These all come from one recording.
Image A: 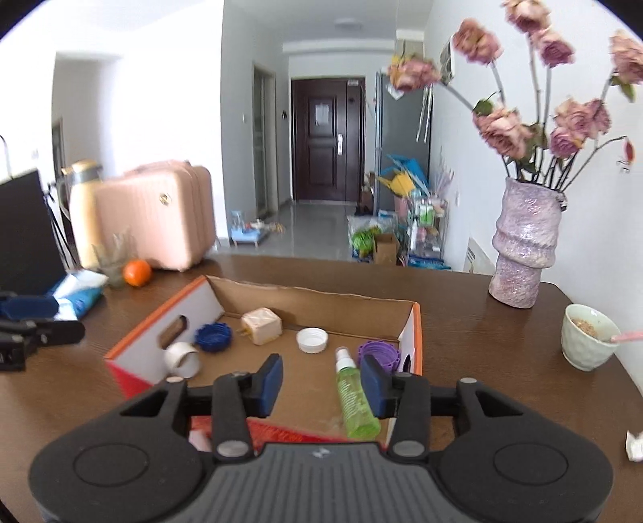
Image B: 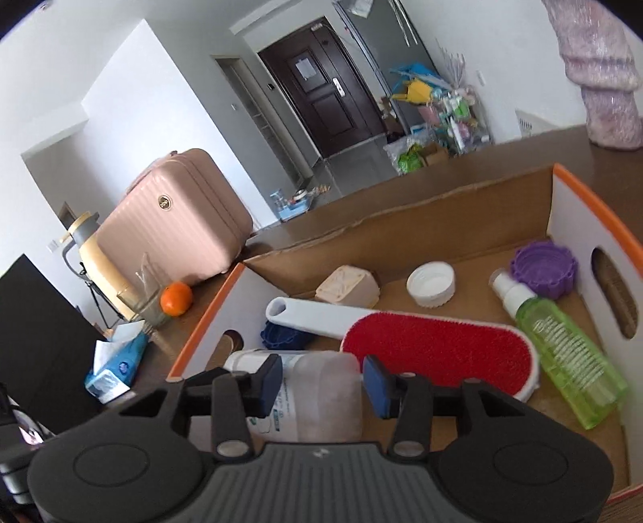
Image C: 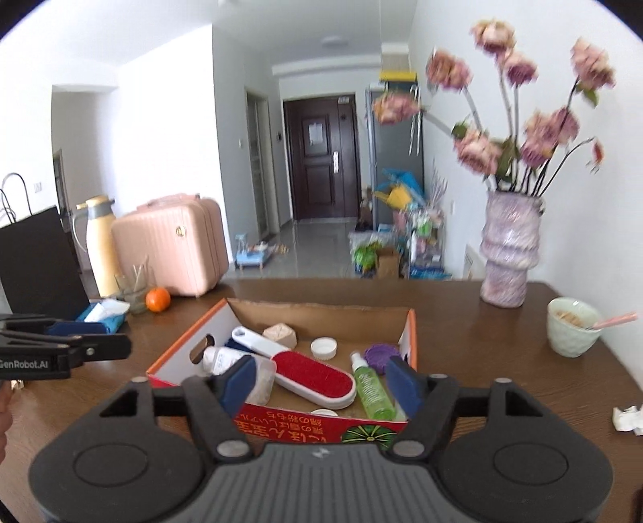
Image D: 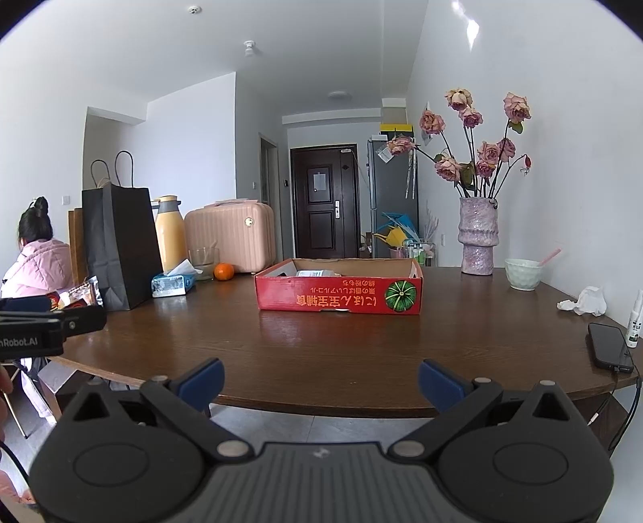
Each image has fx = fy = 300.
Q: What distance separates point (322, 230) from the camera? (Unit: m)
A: 5.14
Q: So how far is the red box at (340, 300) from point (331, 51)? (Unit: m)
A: 3.02
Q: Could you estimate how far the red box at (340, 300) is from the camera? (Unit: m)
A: 0.55
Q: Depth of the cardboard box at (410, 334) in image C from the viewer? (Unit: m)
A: 0.38
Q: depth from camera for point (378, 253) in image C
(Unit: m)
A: 2.54
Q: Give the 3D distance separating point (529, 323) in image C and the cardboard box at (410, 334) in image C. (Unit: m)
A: 0.30
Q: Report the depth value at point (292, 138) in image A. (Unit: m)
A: 4.31
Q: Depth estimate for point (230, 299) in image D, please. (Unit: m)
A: 0.68
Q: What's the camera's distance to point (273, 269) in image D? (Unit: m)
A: 0.66
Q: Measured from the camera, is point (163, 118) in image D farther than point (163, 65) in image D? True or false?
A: true
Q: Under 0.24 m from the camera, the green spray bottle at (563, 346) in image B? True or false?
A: true
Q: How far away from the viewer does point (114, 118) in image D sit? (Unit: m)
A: 2.51
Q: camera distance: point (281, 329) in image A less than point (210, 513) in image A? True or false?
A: false
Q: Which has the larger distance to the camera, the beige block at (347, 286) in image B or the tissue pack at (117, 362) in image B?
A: tissue pack
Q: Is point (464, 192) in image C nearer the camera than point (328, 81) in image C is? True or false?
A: true
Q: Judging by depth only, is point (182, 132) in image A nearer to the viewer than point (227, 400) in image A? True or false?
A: false
